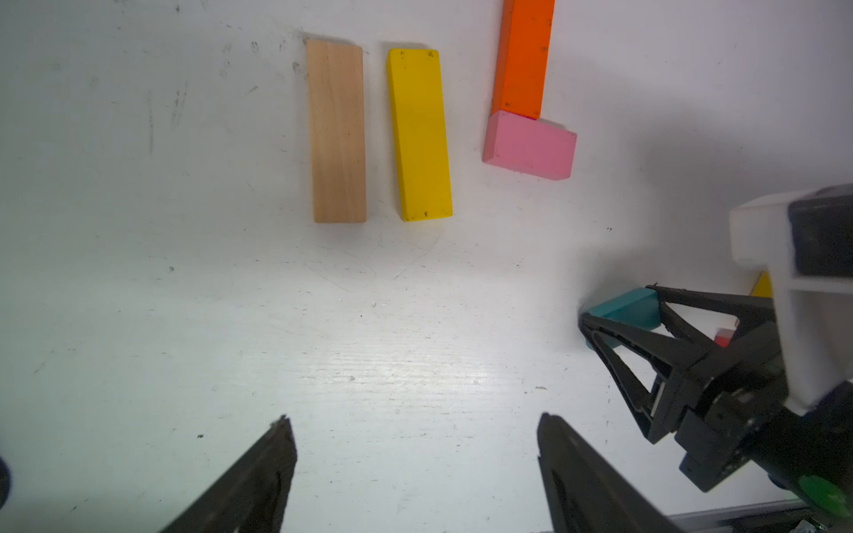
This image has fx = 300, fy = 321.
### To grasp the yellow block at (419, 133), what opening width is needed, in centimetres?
about 3.0 cm

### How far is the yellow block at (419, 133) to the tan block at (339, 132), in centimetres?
about 4.5 cm

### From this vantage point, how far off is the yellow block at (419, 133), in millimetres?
about 173 mm

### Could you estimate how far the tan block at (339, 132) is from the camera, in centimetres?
about 16.6 cm

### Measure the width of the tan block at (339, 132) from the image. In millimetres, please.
about 30 mm

